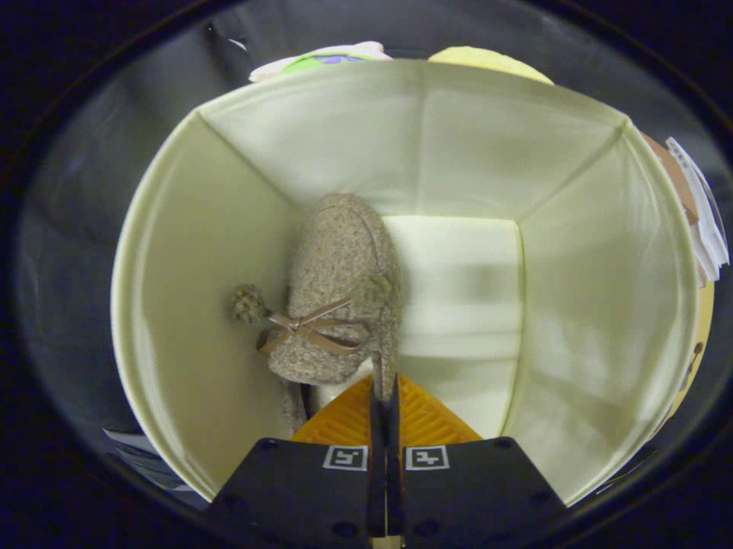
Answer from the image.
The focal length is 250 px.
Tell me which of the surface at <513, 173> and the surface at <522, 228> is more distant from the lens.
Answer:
the surface at <522, 228>
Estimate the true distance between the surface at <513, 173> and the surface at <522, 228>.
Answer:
3.6 inches
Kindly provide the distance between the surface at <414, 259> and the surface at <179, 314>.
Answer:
7.3 inches
